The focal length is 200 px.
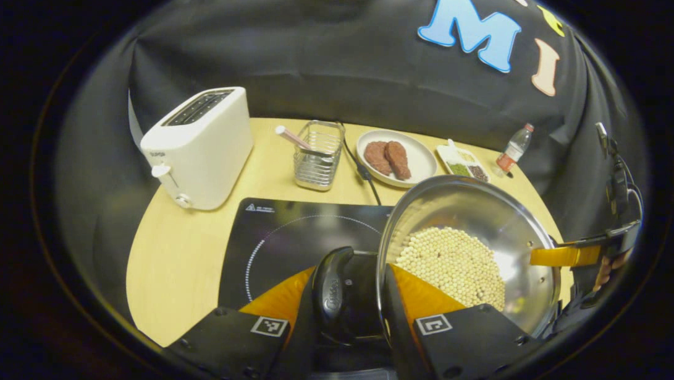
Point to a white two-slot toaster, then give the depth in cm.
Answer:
(198, 146), 21.7 cm

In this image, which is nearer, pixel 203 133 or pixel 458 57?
pixel 203 133

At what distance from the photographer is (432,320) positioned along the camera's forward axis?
0.060 meters

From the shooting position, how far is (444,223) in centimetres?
22.3

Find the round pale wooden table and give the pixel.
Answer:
[170,265]

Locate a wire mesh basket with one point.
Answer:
[317,155]

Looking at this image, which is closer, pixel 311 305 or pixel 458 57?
pixel 311 305

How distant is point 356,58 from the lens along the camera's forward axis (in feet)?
1.316

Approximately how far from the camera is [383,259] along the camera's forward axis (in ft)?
0.417

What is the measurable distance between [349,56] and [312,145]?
29.2 centimetres

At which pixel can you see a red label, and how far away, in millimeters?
(506, 161), 476 millimeters

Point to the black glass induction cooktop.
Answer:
(282, 235)

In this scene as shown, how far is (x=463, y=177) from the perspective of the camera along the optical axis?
0.208m

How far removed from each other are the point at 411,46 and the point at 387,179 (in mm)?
407

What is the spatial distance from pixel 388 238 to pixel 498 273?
19.7 centimetres

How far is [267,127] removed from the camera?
522mm

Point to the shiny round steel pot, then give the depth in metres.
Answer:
(466, 247), 0.204 metres

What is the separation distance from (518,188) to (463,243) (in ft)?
1.898

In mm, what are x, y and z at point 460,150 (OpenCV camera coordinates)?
(416, -148, 562)

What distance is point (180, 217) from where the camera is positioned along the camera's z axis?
28.2 centimetres

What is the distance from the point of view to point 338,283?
112 millimetres

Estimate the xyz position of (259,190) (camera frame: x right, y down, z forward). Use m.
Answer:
(-0.153, 0.002, 0.366)

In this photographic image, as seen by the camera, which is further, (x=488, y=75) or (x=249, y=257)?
(x=488, y=75)
